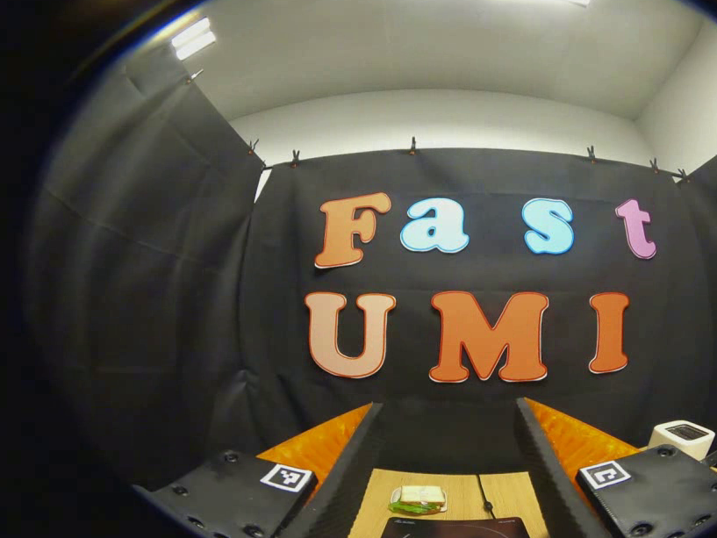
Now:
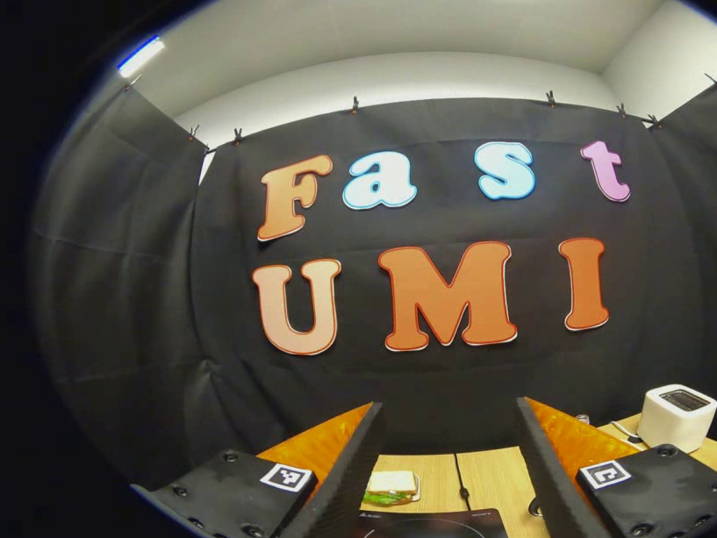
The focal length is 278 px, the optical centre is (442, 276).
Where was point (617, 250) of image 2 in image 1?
[640, 304]
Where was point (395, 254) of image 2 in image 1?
[447, 297]
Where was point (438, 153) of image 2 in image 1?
[489, 204]
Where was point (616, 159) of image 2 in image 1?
[646, 217]
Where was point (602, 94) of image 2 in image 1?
[636, 143]
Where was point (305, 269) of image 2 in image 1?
[361, 301]
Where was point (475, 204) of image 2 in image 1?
[520, 256]
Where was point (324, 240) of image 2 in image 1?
[379, 275]
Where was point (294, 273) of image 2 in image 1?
[349, 302]
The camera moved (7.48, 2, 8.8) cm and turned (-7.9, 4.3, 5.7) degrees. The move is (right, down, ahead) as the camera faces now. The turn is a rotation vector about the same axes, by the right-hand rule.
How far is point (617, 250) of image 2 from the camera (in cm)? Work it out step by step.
Same point in image 1: (640, 304)
Lens distortion: too large to triangulate
Depth ≈ 70.6 cm
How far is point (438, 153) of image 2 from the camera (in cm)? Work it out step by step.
Same point in image 1: (489, 204)
Lens distortion: too large to triangulate
Depth ≈ 76.8 cm
